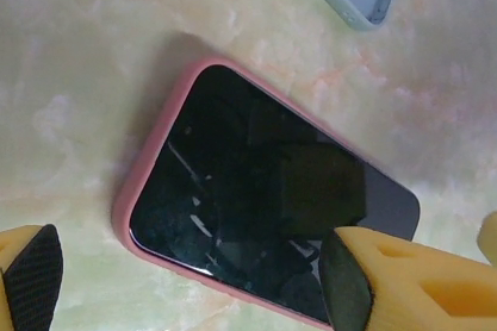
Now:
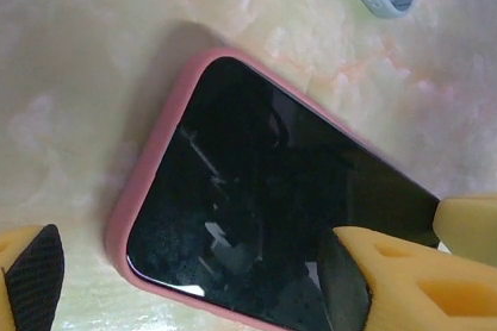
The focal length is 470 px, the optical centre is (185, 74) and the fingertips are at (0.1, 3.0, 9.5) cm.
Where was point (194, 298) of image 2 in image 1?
[188, 269]
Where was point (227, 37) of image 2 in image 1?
[216, 46]
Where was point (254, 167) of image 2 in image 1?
[241, 161]
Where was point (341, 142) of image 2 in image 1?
[322, 141]
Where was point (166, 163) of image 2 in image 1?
[164, 155]
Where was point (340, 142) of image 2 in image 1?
[321, 141]
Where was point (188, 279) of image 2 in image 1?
[183, 253]
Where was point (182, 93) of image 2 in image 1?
[179, 95]
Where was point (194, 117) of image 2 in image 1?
[189, 116]
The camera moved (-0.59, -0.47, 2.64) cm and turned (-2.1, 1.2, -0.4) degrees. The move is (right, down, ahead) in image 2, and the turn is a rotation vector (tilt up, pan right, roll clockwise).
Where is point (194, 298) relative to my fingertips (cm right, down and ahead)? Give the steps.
Same point in image 1: (188, 269)
Lens distortion: small
Without the rotation = (188, 269) rotated by (2.1, -1.2, 0.4) degrees = (177, 249)
Disparity in y = 249 − 298 = -49 px
Pixels from centre = 249 − 74 = 175 px
Depth = (focal length × move down − pixels from centre × move ahead) ÷ disparity = (470 × (-0.47) − 175 × 2.64) ÷ (-49) = (-220.9 − 462) ÷ (-49) = -682.9 ÷ (-49) = 13.9 cm
Right of the camera = (x − centre x) × depth ÷ focal length = (194 − 185) × 13.9 ÷ 470 = 0.3 cm
Down from the camera = (y − centre y) × depth ÷ focal length = (298 − 74) × 13.9 ÷ 470 = 6.6 cm
Offset = (right, down, depth) − fingertips = (0.3, 6.6, 13.9) − (0.1, 3.0, 9.5) = (0.2, 3.6, 4.4) cm
Between the fingers? no
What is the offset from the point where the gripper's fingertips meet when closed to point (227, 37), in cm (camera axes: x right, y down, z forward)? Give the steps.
Same point in image 1: (216, 46)
Lens distortion: small
Without the rotation = (216, 46) rotated by (2.1, -1.2, 0.4) degrees = (206, 29)
Disparity in x = 206 − 227 = -21 px
Pixels from centre = 206 − 185 = 21 px
Depth = (focal length × move right − pixels from centre × move ahead) ÷ disparity = (470 × (-0.59) − 21 × 2.64) ÷ (-21) = (-277.3 − 55.44) ÷ (-21) = -332.74 ÷ (-21) = 15.8 cm
Right of the camera = (x − centre x) × depth ÷ focal length = (227 − 185) × 15.8 ÷ 470 = 1.4 cm
Down from the camera = (y − centre y) × depth ÷ focal length = (37 − 74) × 15.8 ÷ 470 = -1.2 cm
Offset = (right, down, depth) − fingertips = (1.4, -1.2, 15.8) − (0.1, 3.0, 9.5) = (1.3, -4.2, 6.3) cm
Between the fingers? no
